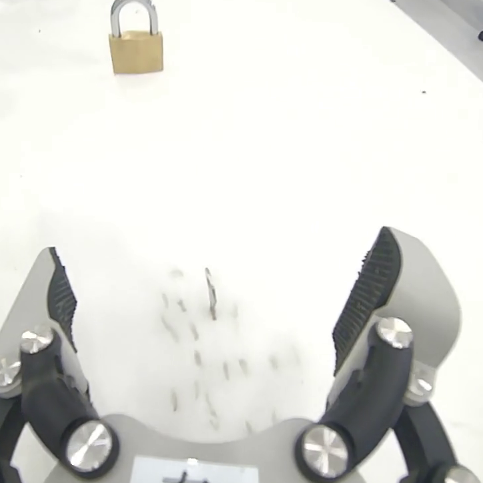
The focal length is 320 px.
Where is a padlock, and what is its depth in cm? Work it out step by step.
Position in the image: (135, 50)
Opposite edges: (111, 33), (160, 32)
Size in pixels = √((160 − 111)² + (33 − 32)²) = 49 px
Actual size ≈ 4.0 cm
Distance = focal length × actual size ÷ size in pixels = 320 × 4.0 ÷ 49 = 26.1 cm
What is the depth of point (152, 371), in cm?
16.5
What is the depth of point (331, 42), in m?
0.341
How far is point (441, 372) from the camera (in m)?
0.181
